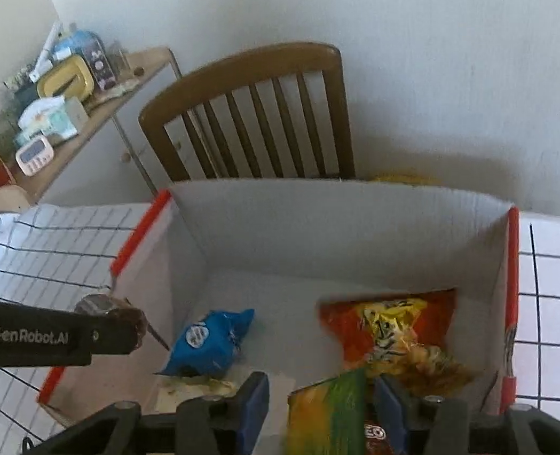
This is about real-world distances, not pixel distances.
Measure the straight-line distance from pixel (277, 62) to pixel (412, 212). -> They're about 0.661 m apart.
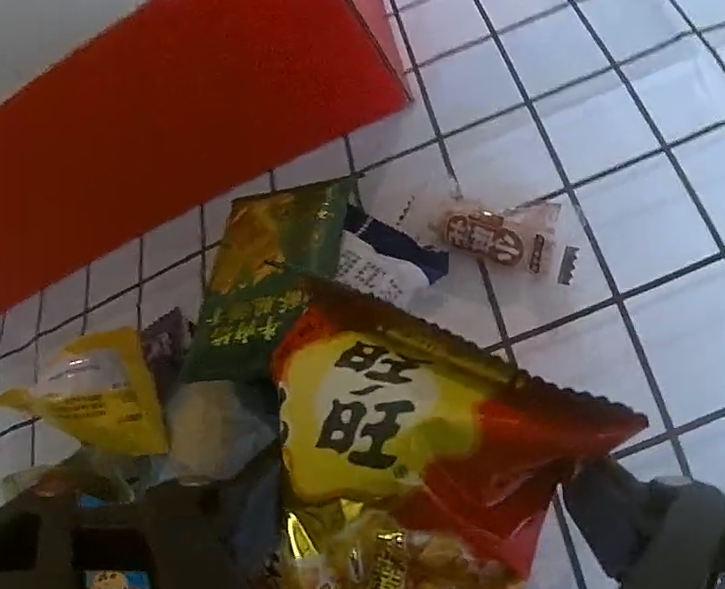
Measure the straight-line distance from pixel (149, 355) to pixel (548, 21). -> They're about 0.221 m apart.
